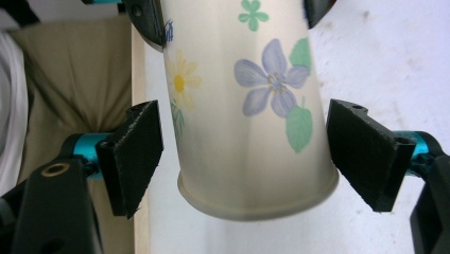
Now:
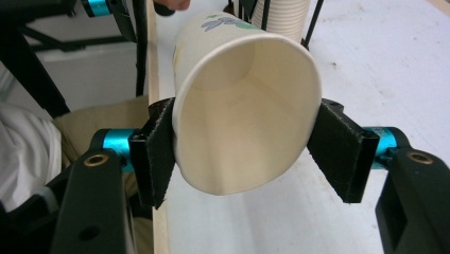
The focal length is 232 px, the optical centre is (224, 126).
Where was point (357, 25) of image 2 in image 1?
out of view
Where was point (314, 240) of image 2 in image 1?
[295, 219]
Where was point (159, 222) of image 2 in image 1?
hidden
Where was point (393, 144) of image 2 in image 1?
on the gripper
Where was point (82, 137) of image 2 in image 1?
[52, 60]
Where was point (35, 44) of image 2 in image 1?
out of view
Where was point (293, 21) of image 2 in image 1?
out of view
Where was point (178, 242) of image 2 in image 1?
[157, 207]
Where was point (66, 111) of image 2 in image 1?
[32, 17]
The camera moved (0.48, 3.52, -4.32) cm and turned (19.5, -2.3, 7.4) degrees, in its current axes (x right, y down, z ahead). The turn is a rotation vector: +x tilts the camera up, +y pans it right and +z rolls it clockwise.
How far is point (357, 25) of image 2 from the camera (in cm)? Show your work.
Same point in image 1: out of view, so can't triangulate
Depth by eye ≈ 39.6 cm
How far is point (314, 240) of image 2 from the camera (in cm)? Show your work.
Same point in image 1: (295, 219)
Lens distortion: small
Without the rotation = (295, 219) rotated by (-19.5, 2.3, -7.4) degrees = (343, 318)
Parallax in y = 318 − 240 = 78 px
Pixels from centre = 318 − 126 = 192 px
Depth = (focal length × move down − pixels from centre × move ahead) / parallax = (232 × 3.52 − 192 × (-4.32)) / 78 = (816.64 − (-829.44)) / 78 = 1646.08 / 78 = 21.1 cm
